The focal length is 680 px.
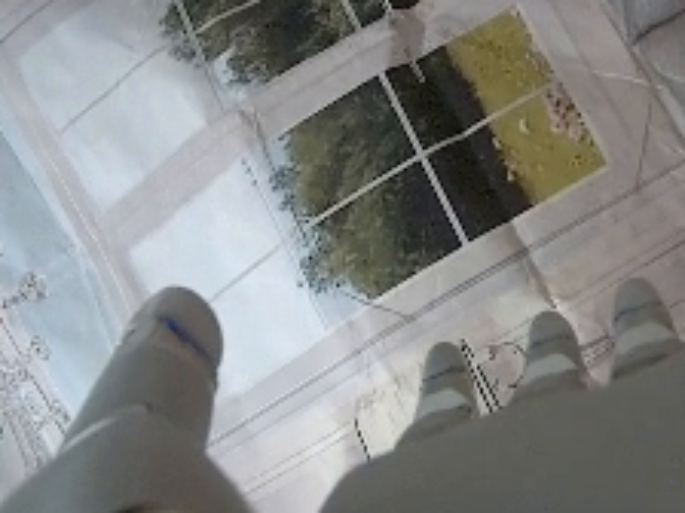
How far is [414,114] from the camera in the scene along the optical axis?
0.530m

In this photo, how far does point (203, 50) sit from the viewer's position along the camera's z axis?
59.3cm

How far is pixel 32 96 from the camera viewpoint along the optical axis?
658 mm

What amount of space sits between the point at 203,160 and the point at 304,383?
0.190 m

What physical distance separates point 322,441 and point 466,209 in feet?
0.672

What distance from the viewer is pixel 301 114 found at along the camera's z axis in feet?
1.827

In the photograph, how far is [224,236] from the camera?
1.930 feet

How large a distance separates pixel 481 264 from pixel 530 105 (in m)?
0.123

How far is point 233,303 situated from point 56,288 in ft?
0.603

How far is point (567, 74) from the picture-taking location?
51.6 cm

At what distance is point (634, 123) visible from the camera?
49.8 centimetres

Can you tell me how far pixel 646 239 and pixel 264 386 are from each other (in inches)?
12.90

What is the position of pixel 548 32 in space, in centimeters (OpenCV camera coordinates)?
(16.8, -16.7, 52.5)

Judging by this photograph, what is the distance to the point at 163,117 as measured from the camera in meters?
0.601

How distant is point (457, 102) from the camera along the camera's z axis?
1.737 feet

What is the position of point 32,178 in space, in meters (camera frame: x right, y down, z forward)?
(-0.278, -0.068, 0.669)

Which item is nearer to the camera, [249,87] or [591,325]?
[591,325]

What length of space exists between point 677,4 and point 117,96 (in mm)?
474

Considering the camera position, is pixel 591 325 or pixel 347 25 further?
pixel 347 25

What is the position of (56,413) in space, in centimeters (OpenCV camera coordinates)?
(-25.9, 13.3, 68.3)
